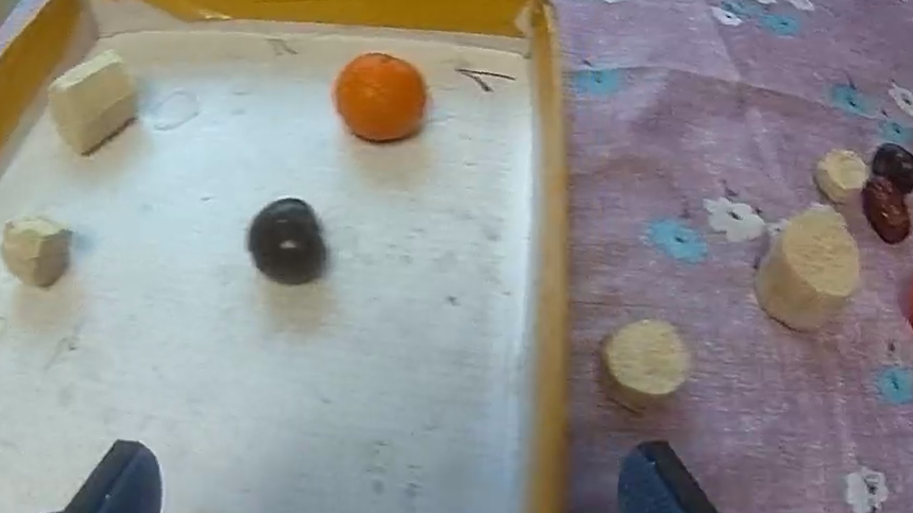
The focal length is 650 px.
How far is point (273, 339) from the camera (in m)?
0.208
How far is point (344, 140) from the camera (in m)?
0.256
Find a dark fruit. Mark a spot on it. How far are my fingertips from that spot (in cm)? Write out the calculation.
Where the fingertips would meet: pixel (385, 439), depth: about 13.1 cm
Dark fruit: pixel (287, 241), depth: about 20.7 cm
Forward = object depth - fingertip depth = 20.7 - 13.1 = 7.6 cm
Right of the fingertips: about -3.1 cm
Down from the fingertips: about -4.4 cm
Total distance = sqrt(forward^2 + right^2 + down^2) = sqrt(7.6^2 + (-3.1)^2 + (-4.4)^2) = 9.3 cm
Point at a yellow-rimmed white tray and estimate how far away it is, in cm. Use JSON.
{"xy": [552, 229], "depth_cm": 19.3}
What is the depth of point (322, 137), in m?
0.257
